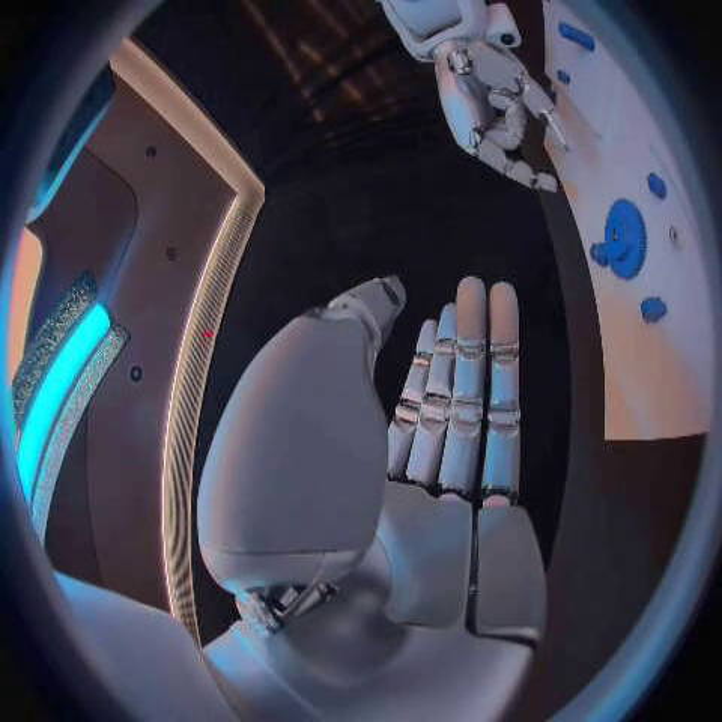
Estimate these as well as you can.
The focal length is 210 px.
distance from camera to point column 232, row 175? 1.039 m
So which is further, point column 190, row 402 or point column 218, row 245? Point column 218, row 245
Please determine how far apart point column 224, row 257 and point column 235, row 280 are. 0.144 m
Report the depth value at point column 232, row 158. 1.010 m
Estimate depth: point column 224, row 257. 1.048 m
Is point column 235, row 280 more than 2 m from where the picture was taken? No
